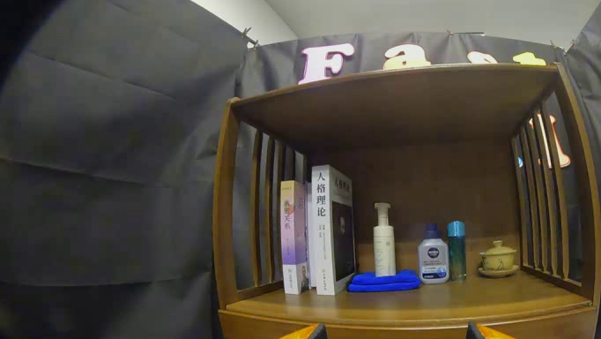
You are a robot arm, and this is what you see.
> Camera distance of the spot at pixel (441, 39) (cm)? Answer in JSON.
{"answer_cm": 150.6}
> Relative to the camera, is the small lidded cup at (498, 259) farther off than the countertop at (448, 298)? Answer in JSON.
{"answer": true}
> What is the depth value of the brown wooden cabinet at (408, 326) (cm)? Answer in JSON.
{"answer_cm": 28.0}
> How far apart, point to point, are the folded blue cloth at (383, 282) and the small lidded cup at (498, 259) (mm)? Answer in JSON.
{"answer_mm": 246}
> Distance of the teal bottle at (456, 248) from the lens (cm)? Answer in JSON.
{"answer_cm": 49.4}
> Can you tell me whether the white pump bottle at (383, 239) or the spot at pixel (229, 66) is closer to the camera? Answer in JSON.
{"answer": "white pump bottle at (383, 239)"}
